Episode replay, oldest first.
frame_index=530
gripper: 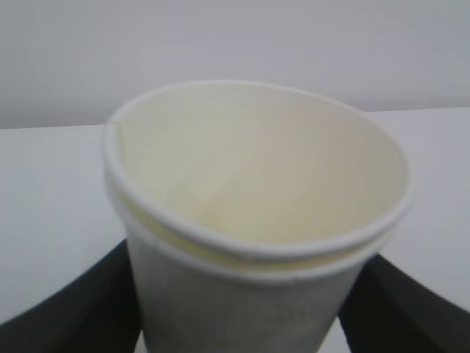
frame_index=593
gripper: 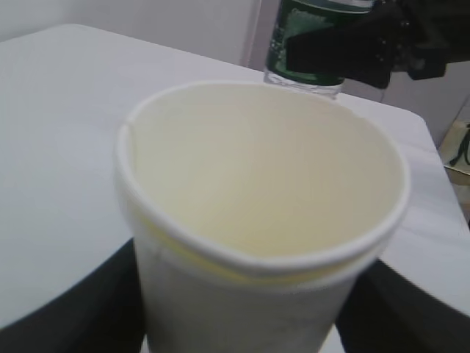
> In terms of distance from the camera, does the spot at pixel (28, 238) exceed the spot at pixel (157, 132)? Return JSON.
{"answer": true}
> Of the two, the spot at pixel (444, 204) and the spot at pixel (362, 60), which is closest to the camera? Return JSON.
{"answer": "spot at pixel (362, 60)"}
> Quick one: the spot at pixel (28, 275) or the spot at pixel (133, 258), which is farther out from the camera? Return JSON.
{"answer": "spot at pixel (28, 275)"}
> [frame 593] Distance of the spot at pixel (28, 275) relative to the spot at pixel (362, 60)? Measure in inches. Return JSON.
{"answer_in": 9.2}
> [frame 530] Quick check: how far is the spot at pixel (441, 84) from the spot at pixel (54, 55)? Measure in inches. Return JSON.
{"answer_in": 15.0}
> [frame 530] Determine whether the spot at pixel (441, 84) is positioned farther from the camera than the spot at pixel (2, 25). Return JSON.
{"answer": true}
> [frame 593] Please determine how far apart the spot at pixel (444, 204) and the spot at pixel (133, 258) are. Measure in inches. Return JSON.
{"answer_in": 13.2}
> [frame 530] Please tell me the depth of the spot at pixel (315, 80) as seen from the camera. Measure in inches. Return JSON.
{"answer_in": 13.7}
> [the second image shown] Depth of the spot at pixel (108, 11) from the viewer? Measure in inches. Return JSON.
{"answer_in": 27.4}
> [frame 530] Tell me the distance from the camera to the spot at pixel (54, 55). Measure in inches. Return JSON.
{"answer_in": 10.5}
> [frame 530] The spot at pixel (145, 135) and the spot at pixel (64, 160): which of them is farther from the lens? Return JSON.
{"answer": "spot at pixel (64, 160)"}
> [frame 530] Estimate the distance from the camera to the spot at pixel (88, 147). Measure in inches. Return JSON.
{"answer_in": 9.6}
